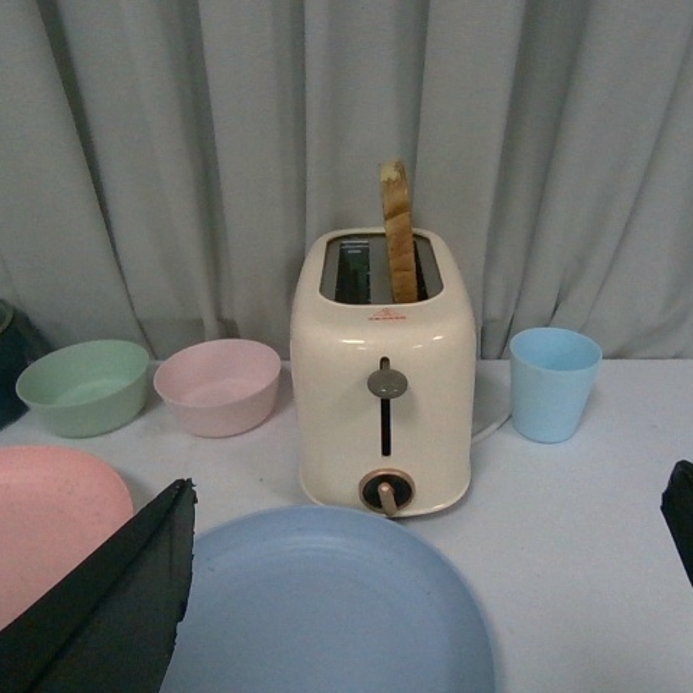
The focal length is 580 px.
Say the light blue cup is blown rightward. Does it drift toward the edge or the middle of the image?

the edge

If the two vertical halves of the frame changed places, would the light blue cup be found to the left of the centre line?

yes

